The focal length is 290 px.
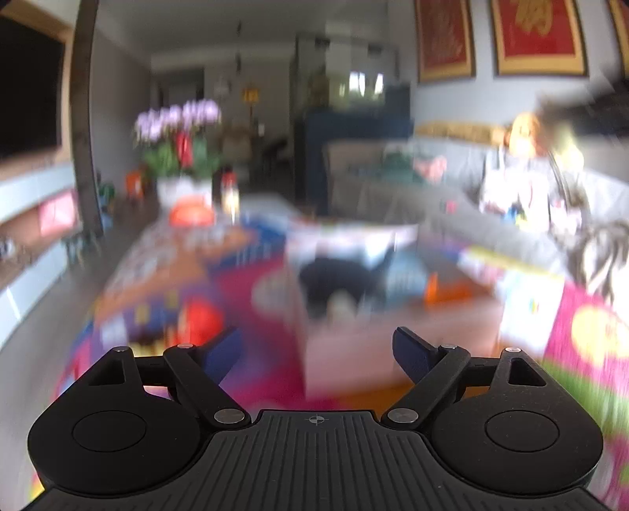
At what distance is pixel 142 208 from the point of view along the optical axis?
2.98m

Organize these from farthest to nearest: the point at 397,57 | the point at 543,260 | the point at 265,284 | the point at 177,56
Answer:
1. the point at 177,56
2. the point at 397,57
3. the point at 543,260
4. the point at 265,284

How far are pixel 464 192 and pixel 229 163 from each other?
3.11 metres

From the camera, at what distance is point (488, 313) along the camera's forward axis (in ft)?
0.77

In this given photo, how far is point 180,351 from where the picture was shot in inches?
3.64

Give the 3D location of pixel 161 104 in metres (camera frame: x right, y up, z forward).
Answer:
(-2.863, 2.889, 4.377)

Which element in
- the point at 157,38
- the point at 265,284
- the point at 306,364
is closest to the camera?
the point at 306,364

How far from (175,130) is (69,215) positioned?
1.49 m

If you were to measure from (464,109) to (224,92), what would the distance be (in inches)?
173.26

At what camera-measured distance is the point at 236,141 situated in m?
3.53

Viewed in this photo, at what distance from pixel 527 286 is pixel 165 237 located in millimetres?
656

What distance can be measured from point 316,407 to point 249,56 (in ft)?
18.60

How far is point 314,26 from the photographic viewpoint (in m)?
3.29

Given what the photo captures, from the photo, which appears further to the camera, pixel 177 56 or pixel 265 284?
pixel 177 56

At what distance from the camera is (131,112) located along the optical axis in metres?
3.19

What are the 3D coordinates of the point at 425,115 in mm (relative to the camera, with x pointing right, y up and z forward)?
(913, 1191, 2109)

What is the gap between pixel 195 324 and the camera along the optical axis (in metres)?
0.25

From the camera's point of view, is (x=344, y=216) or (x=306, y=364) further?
(x=344, y=216)

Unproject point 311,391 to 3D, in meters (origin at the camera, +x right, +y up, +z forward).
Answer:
(-0.003, -0.111, 0.229)

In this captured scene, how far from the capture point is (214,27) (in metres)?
3.25

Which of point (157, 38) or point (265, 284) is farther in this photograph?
point (157, 38)

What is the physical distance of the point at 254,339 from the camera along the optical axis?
0.978 ft

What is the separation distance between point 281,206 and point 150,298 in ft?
3.23
